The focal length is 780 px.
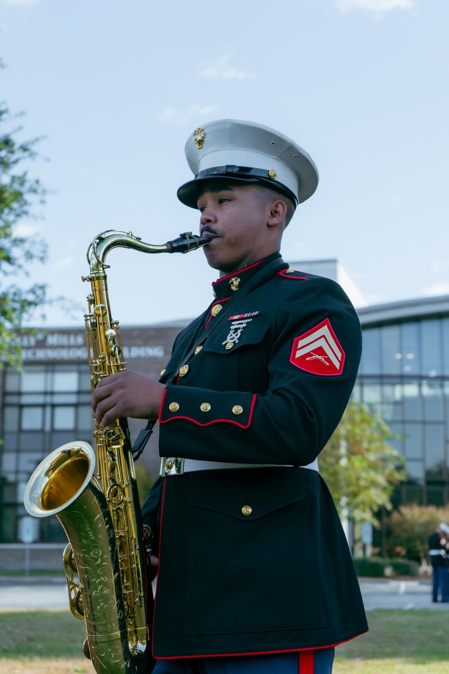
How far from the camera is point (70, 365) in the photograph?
39875 mm

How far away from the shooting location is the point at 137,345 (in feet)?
129

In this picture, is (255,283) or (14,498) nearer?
(255,283)

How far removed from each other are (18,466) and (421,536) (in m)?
20.5

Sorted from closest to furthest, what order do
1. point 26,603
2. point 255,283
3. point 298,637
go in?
point 298,637 < point 255,283 < point 26,603

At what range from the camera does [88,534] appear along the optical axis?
9.84 ft

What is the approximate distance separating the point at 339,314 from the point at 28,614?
41.9 ft

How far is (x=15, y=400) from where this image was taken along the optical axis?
40.5 m

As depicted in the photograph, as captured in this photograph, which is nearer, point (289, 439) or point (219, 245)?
point (289, 439)

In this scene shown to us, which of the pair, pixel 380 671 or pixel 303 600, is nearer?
pixel 303 600

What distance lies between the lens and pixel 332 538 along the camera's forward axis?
273 cm

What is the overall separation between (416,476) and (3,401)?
22150 mm

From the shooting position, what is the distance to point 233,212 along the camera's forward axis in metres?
3.10

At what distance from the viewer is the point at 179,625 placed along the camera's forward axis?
2.55 meters

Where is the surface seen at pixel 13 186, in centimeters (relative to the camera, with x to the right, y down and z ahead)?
(-365, -260, 1348)

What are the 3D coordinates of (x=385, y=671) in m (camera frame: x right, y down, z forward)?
(1.62, 3.36, 7.86)

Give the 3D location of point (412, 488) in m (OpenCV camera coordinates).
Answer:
(10.02, 8.08, 41.59)

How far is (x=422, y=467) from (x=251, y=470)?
41.0 m

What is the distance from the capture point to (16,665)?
807 cm

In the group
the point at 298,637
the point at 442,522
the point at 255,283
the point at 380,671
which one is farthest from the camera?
the point at 442,522

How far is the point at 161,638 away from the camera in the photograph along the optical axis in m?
2.58

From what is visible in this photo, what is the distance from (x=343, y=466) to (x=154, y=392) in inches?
1061

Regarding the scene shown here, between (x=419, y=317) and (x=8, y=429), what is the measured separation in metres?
22.4
